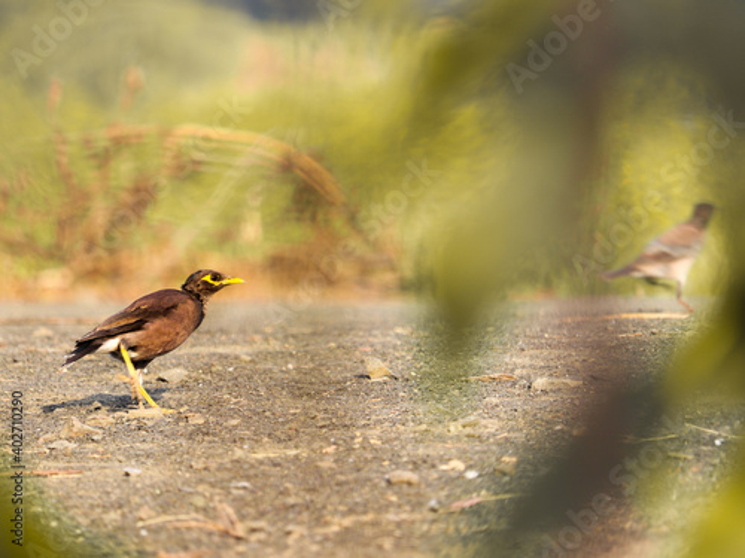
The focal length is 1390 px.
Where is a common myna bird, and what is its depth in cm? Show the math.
Position in the image: (152, 326)
Opposite edges: (63, 366), (234, 277)
Span in the image = √((234 − 63)² + (366 − 277)²) = 193 px
True span ≈ 22.5 cm
Depth = focal length × true span ÷ span in the image = 1390 × 22.5 ÷ 193 = 162.0 cm
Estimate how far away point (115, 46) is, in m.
1.21
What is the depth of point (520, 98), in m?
0.89
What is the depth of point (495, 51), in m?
0.88
